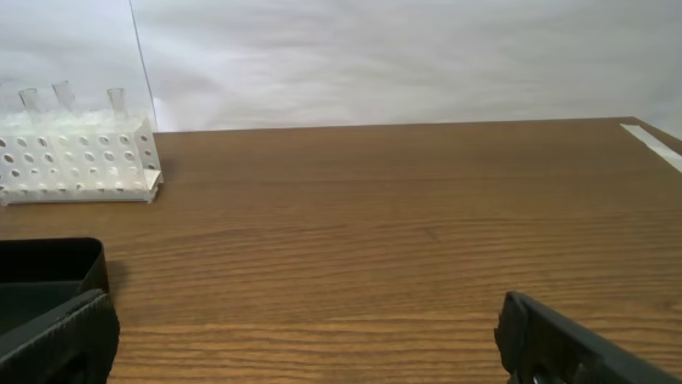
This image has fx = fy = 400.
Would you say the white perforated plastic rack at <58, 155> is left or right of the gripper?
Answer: left
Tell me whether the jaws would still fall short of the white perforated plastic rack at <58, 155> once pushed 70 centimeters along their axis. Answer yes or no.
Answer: No.
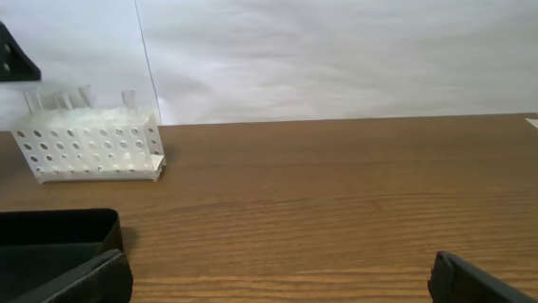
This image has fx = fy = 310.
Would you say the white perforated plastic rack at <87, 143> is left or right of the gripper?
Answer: left
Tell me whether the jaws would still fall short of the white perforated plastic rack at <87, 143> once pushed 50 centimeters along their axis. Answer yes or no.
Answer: No.
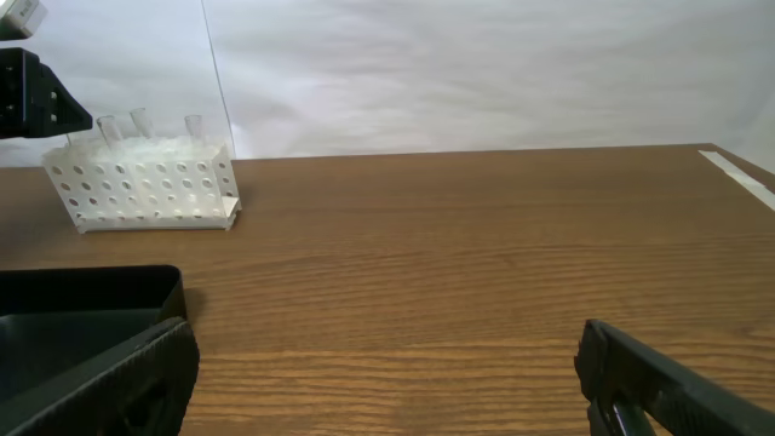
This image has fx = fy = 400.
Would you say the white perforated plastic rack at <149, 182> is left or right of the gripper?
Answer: left
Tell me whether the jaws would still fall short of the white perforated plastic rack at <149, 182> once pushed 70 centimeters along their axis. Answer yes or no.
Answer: No.
